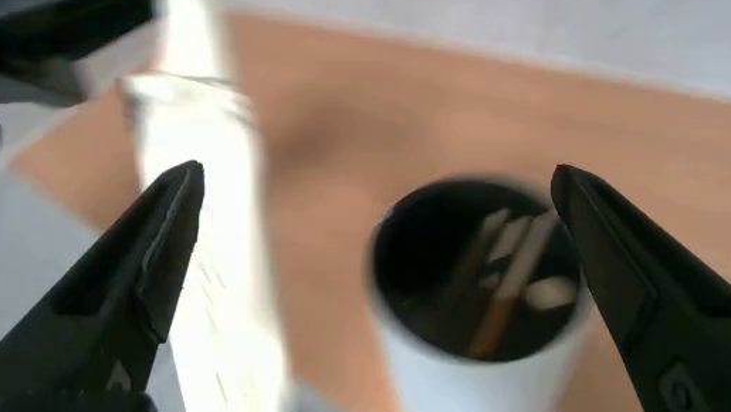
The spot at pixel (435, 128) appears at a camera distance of 74.2 cm.
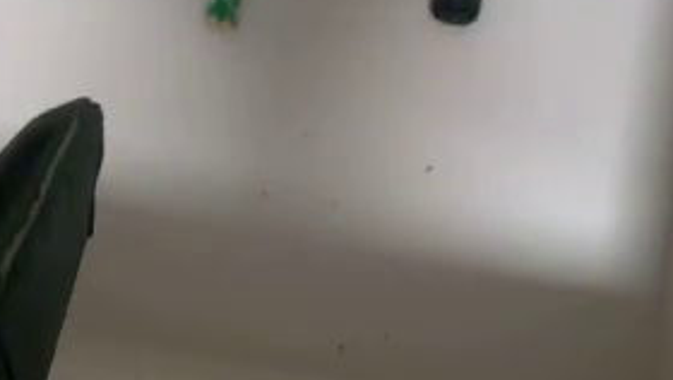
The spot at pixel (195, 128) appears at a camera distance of 36.0 cm.
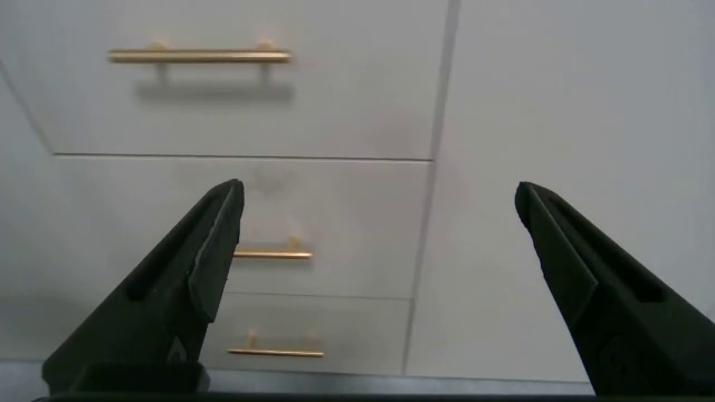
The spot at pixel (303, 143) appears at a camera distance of 36.7 cm.
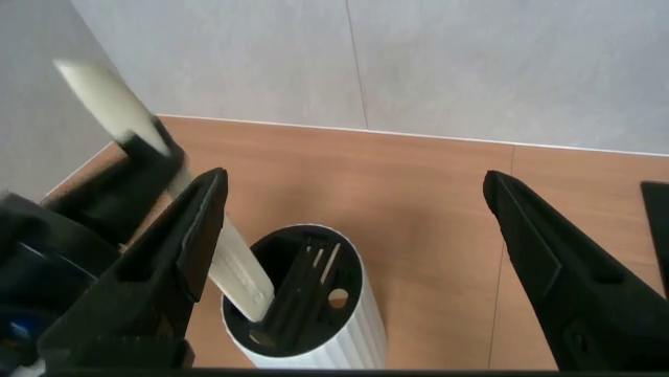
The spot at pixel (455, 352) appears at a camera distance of 46.5 cm.
